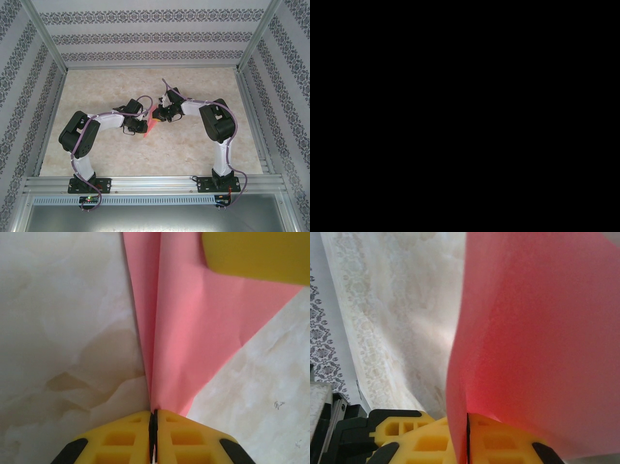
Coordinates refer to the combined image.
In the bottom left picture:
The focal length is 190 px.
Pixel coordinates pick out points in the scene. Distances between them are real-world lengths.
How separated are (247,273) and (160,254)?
0.039 m

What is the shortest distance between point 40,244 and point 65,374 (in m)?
0.047

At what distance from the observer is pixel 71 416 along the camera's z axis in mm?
78

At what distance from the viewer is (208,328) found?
0.320ft

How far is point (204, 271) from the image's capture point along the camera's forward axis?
88mm

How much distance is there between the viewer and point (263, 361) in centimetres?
12.2

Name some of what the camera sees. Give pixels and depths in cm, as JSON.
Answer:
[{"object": "folded paper", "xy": [194, 328], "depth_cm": 9.4}]

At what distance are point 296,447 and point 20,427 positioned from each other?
0.654 ft

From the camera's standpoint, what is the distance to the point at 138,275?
0.256 feet

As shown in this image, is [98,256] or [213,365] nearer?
[98,256]

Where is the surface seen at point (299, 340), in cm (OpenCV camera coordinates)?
(10.5, -0.7, 13.3)

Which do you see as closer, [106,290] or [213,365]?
[106,290]

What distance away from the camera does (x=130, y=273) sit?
77mm

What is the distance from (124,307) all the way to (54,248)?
0.032m

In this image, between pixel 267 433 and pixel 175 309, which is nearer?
pixel 175 309

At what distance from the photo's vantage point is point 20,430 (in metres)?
0.071

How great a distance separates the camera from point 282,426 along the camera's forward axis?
5.68 inches

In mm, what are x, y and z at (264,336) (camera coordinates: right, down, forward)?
(70, -8, 118)
